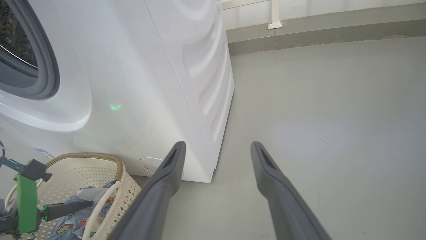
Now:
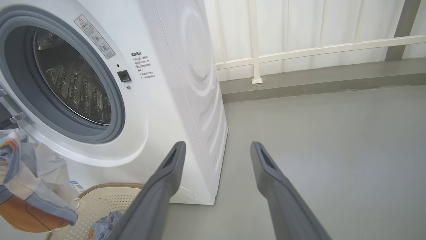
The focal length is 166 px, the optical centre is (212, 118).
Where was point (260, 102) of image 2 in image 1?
[276, 53]
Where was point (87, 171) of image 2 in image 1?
[46, 137]
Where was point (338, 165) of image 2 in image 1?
[388, 134]
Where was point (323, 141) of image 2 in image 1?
[365, 101]
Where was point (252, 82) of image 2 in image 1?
[268, 26]
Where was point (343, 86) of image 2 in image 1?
[390, 31]
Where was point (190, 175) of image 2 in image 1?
[171, 146]
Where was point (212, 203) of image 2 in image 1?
[208, 180]
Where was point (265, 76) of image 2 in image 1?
[285, 21]
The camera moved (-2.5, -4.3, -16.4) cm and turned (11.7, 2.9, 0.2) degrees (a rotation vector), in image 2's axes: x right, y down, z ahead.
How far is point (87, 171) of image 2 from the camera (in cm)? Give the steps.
Same point in image 1: (46, 137)
Lens distortion: too large to triangulate
Estimated depth ≈ 50.7 cm
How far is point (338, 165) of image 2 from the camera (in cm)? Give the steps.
Same point in image 1: (388, 134)
Lens distortion: too large to triangulate
Estimated depth ≈ 54.1 cm
